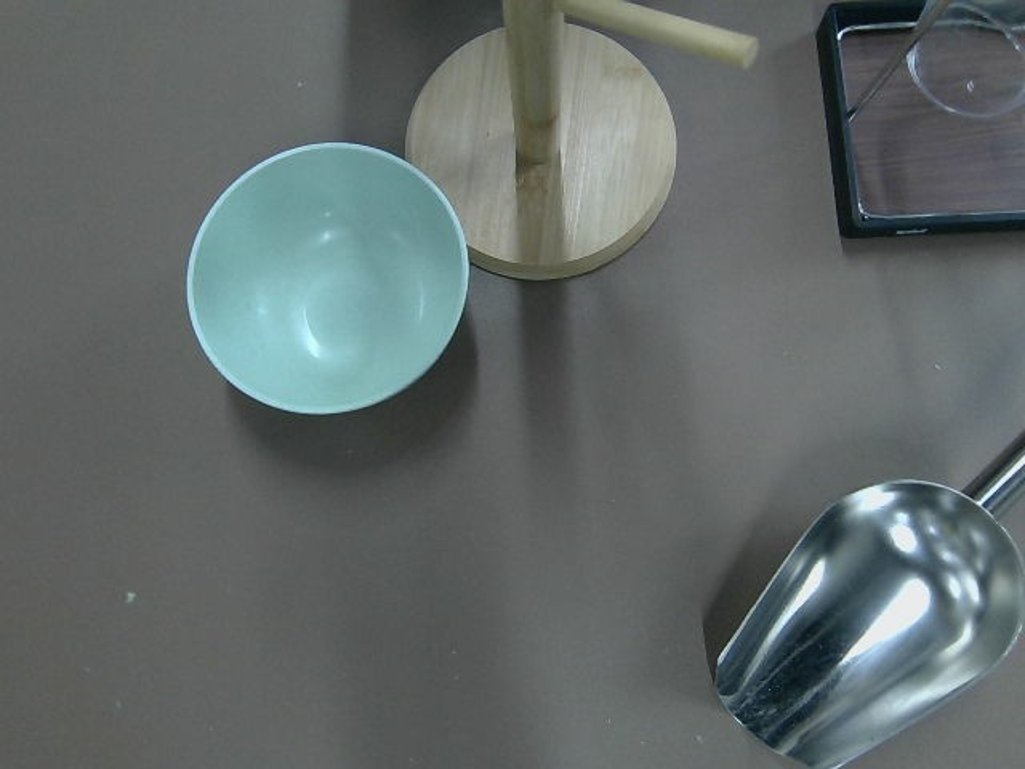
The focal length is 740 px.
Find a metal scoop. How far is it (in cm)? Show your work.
Position in the image: (894, 604)
Edge pixels: (832, 506), (957, 693)
Span in the image = sqrt((957 - 832)**2 + (693 - 506)**2) = 225 px
Physical span ~ 9.9 cm
Depth = focal length * physical span / span in the image = 740 * 9.9 / 225 = 32.6 cm
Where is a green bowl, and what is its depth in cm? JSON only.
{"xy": [329, 265], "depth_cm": 40.1}
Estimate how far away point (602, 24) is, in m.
0.28
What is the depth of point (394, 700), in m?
0.37
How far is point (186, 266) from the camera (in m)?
0.42
